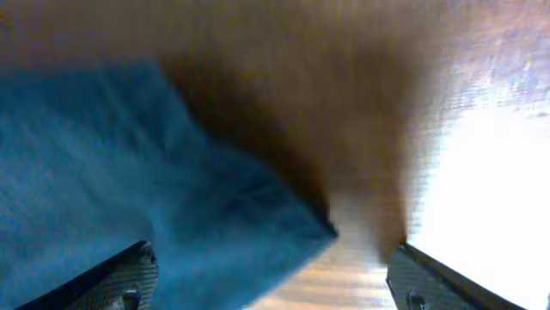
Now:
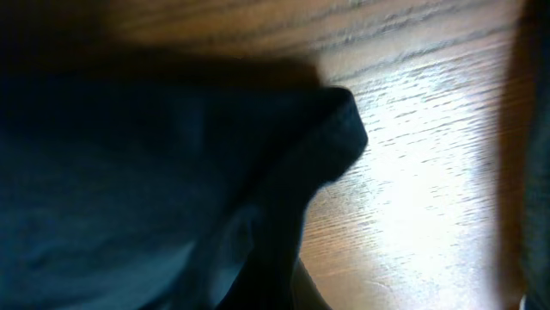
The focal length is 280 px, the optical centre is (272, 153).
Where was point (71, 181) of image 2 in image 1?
out of view
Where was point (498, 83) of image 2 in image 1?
out of view
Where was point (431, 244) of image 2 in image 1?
out of view
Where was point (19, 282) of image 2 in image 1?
out of view
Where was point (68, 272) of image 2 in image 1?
out of view
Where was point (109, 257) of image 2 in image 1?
out of view
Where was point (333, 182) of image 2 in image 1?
out of view
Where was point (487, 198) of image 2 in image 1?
out of view
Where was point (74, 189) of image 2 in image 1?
out of view
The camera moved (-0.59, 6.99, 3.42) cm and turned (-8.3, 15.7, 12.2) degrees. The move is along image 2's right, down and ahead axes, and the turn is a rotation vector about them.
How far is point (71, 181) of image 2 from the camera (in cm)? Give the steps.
Same point in image 1: out of view, so can't triangulate
Depth by eye ≈ 10.0 cm
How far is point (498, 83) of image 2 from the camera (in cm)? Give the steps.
Same point in image 1: out of view, so can't triangulate
Depth by eye ≈ 9.9 cm
